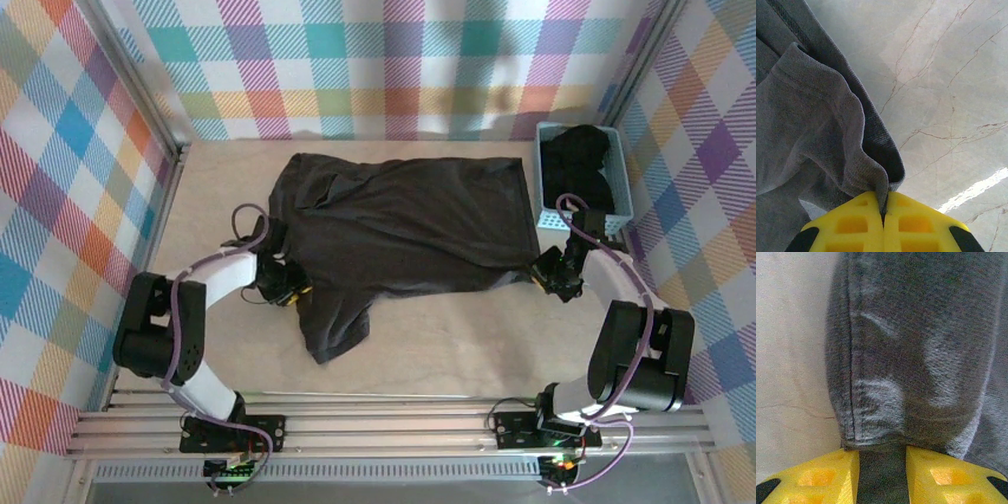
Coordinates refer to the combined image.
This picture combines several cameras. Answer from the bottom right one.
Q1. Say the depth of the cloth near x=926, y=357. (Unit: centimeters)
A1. 7.5 centimeters

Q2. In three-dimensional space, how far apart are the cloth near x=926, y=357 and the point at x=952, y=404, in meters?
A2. 0.024 meters

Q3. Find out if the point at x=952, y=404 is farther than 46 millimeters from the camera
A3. yes

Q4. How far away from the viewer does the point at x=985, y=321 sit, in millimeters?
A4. 78 millimeters

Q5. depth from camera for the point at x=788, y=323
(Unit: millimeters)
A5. 67 millimeters

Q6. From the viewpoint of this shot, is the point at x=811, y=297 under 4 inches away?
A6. yes

